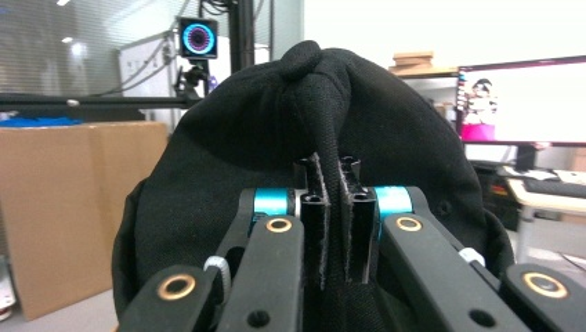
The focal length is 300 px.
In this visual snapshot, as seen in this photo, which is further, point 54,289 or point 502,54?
point 502,54

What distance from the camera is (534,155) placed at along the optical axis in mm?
1425

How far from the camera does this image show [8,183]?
1337 millimetres

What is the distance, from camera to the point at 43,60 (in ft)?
6.90

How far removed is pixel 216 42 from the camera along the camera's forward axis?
3.532 ft

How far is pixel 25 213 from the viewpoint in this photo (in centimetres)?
138.8

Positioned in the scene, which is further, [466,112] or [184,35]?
[466,112]

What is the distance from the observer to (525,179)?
128.0 centimetres

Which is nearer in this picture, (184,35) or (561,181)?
(184,35)

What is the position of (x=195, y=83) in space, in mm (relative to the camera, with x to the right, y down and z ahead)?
(-366, -307, 1127)

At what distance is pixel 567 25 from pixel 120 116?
3253mm

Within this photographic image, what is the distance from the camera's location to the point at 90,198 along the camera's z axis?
1563 millimetres

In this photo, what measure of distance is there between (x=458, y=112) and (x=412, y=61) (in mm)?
1600

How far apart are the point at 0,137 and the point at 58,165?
23.3 centimetres

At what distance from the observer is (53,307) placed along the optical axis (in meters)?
1.51

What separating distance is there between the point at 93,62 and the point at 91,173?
123.7 cm

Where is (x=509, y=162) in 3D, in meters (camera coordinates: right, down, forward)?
(1.113, -0.015, 1.536)
